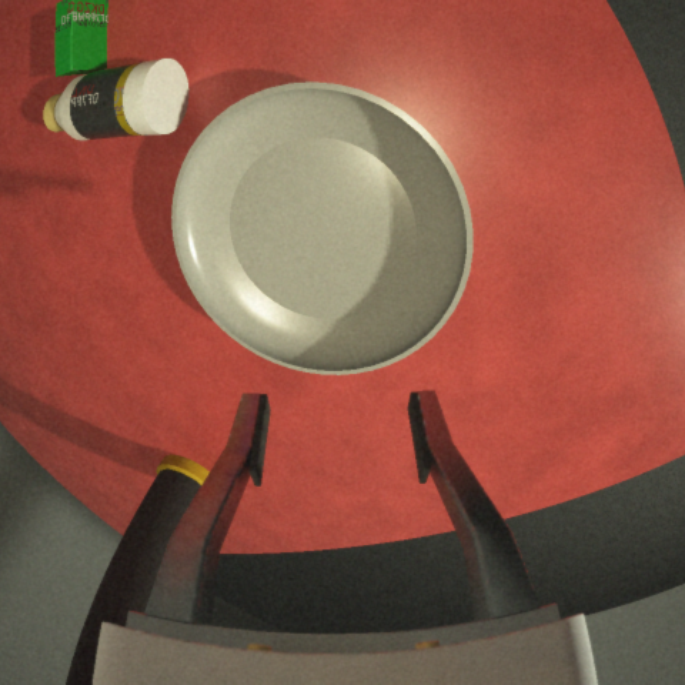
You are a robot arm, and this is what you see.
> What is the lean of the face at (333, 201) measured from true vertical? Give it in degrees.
90 degrees
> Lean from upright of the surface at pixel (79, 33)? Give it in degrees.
2 degrees
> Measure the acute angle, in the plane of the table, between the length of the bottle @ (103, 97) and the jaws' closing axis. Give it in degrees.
6 degrees
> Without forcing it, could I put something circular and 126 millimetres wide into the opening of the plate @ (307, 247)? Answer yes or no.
yes
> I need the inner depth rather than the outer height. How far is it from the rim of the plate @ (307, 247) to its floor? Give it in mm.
23 millimetres
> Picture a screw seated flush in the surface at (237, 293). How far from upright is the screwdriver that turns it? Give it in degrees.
23 degrees
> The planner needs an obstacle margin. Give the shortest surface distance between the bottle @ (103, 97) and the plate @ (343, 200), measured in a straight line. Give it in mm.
21 millimetres
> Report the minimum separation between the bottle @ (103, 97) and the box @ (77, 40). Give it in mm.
4 millimetres
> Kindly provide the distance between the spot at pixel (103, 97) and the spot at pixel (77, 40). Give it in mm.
68 millimetres
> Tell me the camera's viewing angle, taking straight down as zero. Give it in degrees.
36 degrees
